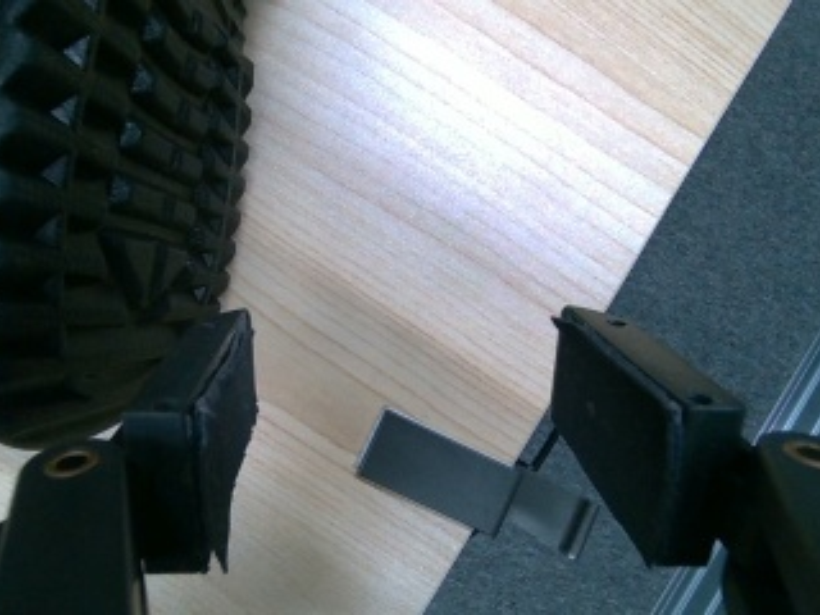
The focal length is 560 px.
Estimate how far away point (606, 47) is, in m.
0.174
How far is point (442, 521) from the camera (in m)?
0.161
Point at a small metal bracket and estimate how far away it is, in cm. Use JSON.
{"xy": [483, 493], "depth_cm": 16.0}
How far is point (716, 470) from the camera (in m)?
0.069
